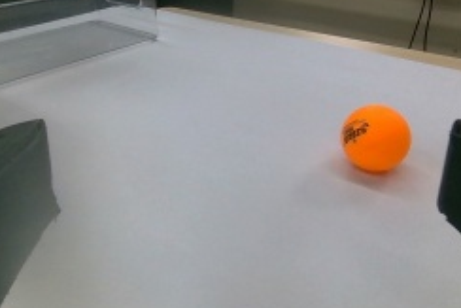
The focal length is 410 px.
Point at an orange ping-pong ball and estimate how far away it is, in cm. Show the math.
Location: (376, 131)
Edge pixels: (341, 137), (410, 137)
Span in the image = 410 − 341 = 69 px
Physical span ≈ 3.8 cm
Distance from the camera = focal length × physical span ÷ span in the image = 410 × 3.8 ÷ 69 = 22.6 cm
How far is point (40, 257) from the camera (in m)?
0.20
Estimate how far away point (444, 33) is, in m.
1.39
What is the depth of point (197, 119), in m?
0.33
